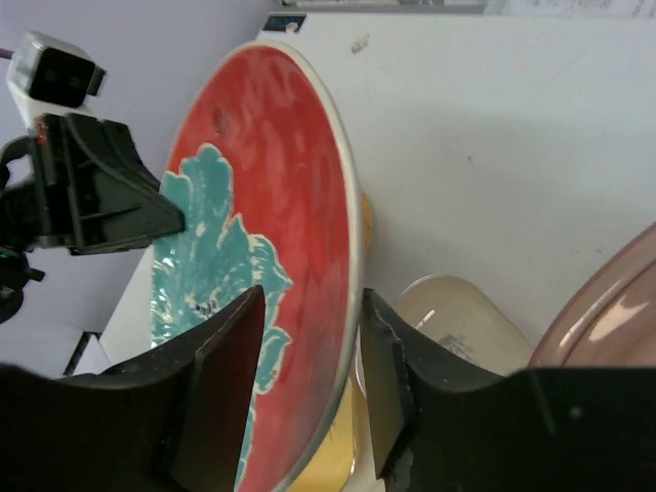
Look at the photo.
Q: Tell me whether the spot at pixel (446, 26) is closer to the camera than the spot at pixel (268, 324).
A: No.
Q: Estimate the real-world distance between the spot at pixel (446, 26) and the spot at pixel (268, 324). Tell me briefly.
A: 46.8 centimetres
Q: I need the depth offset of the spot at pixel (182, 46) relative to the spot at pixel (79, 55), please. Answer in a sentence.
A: The spot at pixel (182, 46) sits 40.2 centimetres further back.
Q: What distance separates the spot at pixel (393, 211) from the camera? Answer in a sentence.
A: I'd estimate 45.4 centimetres.
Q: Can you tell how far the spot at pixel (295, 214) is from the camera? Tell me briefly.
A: 16.6 centimetres from the camera.
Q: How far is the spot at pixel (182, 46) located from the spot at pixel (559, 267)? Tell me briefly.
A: Around 68.5 centimetres.
